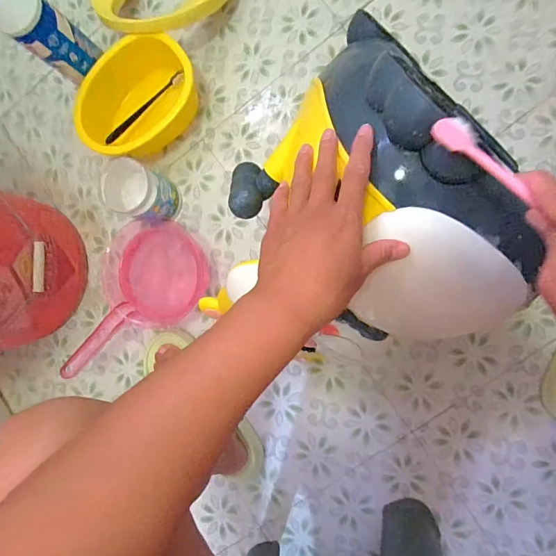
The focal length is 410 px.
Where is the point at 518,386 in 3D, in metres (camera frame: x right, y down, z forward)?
(0.359, 0.162, 0.619)

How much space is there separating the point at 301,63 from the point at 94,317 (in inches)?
23.13

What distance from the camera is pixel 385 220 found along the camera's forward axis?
12.87 inches

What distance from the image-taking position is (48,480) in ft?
0.688

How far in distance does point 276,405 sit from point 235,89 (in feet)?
1.789

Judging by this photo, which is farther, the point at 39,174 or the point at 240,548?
the point at 39,174

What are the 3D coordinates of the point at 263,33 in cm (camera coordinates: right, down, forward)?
(-2.5, -42.4, 71.8)

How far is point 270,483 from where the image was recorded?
27.25 inches

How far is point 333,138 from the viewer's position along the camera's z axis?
0.342 metres

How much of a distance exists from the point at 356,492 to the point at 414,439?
129 mm

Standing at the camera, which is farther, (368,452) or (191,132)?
(191,132)

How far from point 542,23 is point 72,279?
2.840 feet

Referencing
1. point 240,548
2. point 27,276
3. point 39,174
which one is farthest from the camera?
point 39,174

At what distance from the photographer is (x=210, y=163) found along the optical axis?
723mm

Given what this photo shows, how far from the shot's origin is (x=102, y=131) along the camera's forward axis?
68.3 cm

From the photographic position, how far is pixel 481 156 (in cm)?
26.8

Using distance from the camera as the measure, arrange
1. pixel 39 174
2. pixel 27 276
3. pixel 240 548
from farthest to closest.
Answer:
pixel 39 174
pixel 240 548
pixel 27 276

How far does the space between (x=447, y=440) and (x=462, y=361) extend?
0.411ft

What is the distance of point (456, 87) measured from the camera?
0.654m

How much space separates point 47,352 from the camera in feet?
2.505

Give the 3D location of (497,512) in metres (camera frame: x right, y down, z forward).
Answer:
(0.335, 0.357, 0.629)

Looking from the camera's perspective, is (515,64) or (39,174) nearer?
(515,64)

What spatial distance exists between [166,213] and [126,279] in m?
0.131
